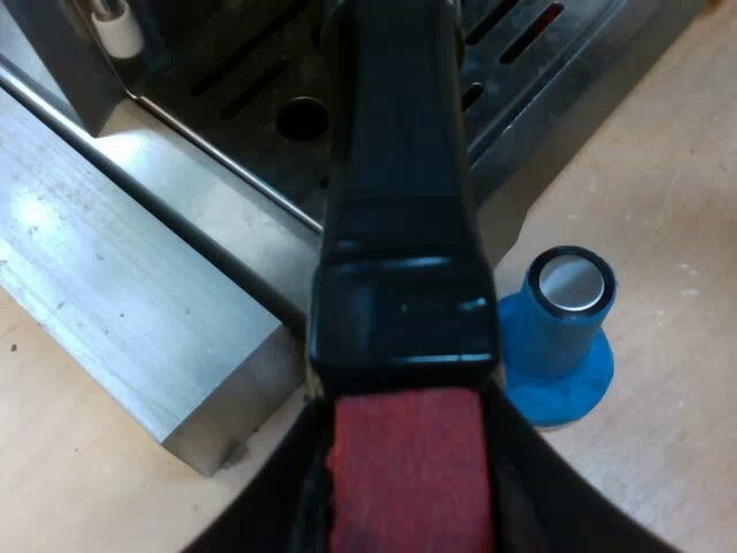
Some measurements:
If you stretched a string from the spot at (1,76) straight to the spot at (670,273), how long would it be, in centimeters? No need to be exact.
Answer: around 27 cm
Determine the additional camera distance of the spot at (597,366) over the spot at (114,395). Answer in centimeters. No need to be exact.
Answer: around 3 cm
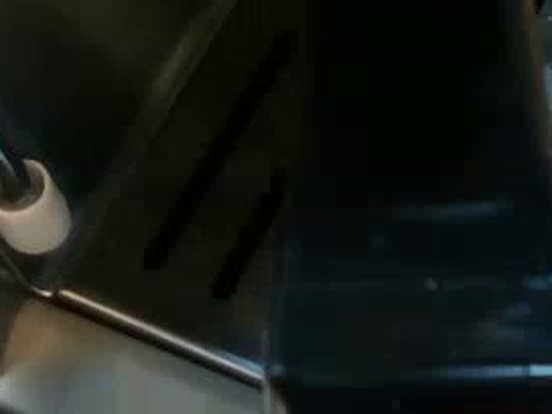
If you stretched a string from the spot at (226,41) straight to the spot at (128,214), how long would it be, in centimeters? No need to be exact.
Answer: around 5 cm
